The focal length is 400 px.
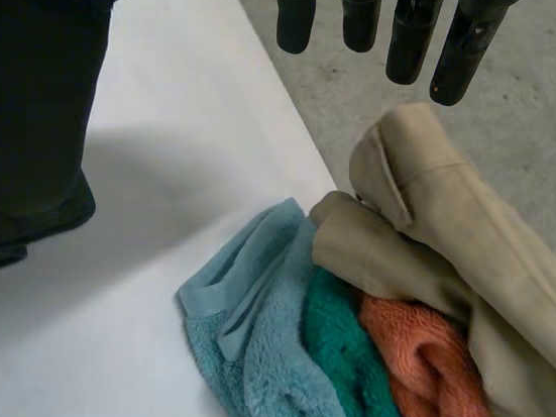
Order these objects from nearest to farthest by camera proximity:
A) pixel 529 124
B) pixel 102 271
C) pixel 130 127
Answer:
1. pixel 102 271
2. pixel 130 127
3. pixel 529 124

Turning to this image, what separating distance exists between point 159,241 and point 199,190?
0.07 m

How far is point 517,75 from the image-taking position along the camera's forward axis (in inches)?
19.86

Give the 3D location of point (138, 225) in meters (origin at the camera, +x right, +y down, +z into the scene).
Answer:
(-0.081, 0.010, 0.233)

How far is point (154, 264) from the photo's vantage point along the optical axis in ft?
0.76

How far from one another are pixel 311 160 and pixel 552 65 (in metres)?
0.33

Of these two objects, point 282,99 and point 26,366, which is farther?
point 282,99

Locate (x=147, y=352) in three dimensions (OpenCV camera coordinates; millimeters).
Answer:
(-66, 73, 204)

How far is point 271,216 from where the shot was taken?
0.35 m

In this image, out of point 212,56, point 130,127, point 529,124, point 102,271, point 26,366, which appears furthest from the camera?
point 529,124

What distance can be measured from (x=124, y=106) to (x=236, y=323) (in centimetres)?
16.0

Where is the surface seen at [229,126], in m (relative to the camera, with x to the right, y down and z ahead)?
(-0.047, -0.080, 0.386)

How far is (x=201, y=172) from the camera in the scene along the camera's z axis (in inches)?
12.27

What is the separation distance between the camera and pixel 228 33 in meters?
0.49

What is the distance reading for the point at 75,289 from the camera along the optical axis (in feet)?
0.61

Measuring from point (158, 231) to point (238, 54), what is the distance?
0.32 m

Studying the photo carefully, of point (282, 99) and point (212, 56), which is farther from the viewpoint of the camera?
point (282, 99)

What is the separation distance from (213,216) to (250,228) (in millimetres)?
43

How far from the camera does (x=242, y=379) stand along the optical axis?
0.21m

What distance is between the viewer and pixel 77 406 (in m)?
0.17

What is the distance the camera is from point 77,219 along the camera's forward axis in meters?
0.19

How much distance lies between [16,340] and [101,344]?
0.122 feet
